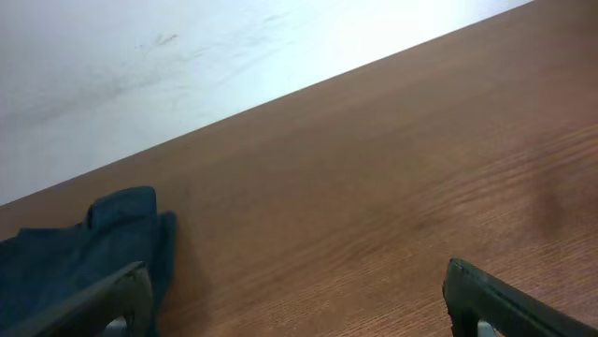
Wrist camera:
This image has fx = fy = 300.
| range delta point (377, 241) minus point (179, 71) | -10 inches |
